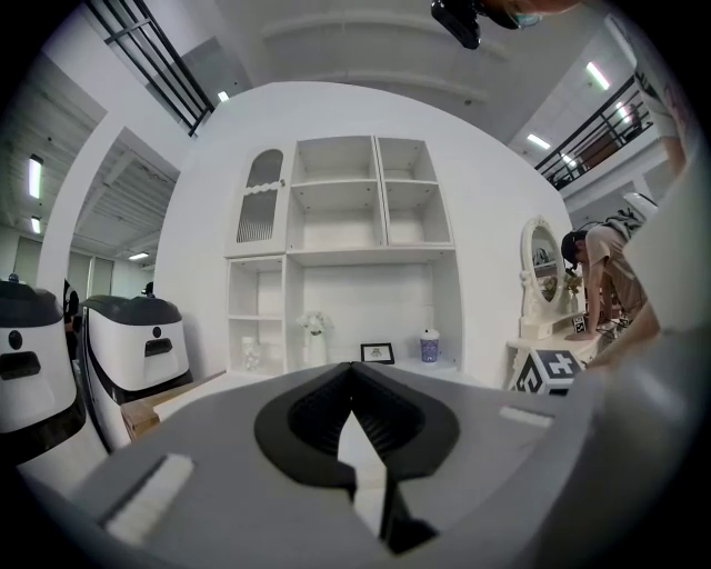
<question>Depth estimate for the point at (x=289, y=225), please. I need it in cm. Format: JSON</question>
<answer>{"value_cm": 66.7}</answer>
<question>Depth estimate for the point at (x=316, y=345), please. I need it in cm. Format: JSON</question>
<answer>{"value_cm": 63.4}</answer>
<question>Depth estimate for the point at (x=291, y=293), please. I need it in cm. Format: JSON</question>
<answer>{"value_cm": 67.5}</answer>
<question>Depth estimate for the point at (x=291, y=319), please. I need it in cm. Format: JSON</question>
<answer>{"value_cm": 65.6}</answer>
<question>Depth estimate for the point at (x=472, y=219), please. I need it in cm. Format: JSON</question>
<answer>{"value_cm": 88.5}</answer>
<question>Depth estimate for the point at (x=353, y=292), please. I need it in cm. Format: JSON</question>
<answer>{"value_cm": 85.1}</answer>
